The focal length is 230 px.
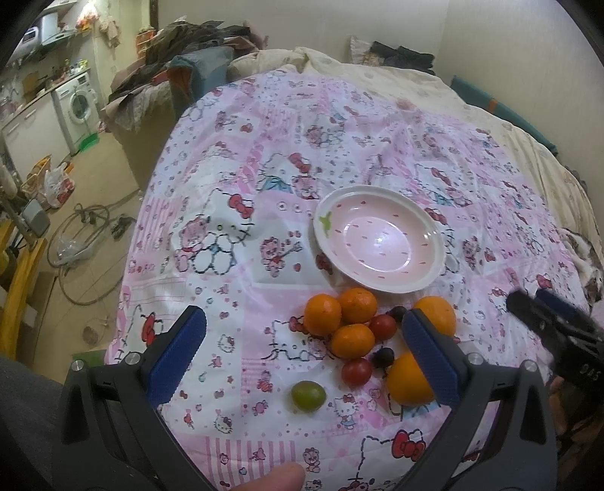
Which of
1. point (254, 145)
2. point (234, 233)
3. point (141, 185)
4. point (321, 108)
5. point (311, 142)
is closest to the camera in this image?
point (234, 233)

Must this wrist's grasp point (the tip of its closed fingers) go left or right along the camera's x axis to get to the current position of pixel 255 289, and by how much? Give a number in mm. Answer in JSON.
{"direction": "left", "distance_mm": 54}

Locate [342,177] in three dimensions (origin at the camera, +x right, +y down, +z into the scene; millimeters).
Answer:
(69, -115, 396)

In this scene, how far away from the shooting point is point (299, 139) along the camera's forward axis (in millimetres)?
483

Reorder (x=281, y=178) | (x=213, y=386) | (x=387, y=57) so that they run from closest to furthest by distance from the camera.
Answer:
(x=213, y=386) < (x=281, y=178) < (x=387, y=57)

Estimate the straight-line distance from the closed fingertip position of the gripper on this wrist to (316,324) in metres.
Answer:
0.101

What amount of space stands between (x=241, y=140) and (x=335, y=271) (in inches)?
12.90

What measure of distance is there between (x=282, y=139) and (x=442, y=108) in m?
0.907

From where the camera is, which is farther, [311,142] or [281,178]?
[311,142]

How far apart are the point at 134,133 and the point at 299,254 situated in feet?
2.473

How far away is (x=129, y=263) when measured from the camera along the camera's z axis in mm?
279

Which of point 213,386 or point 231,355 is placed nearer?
point 213,386

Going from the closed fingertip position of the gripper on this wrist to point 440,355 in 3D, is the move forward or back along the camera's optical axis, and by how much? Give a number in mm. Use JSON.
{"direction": "back", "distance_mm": 63}

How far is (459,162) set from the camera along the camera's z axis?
19.30 inches

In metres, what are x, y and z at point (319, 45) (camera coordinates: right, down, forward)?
(0.107, -1.323, 1.141)

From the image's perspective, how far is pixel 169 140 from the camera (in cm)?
35.4

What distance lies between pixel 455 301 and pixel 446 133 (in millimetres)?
606

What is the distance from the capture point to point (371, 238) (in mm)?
337

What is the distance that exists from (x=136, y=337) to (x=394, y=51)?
1825 mm

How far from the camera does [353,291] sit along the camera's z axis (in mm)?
246

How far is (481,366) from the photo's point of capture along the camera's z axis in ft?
0.174

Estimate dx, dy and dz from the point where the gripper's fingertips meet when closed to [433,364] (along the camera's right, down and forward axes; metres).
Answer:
(0.051, 0.012, -0.060)

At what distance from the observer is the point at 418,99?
88.6 centimetres

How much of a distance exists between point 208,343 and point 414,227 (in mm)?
335

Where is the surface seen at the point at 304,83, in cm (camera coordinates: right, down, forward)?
(0.4, -52.5, 63.8)

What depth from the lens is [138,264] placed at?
28.2cm

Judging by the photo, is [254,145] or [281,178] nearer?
[281,178]
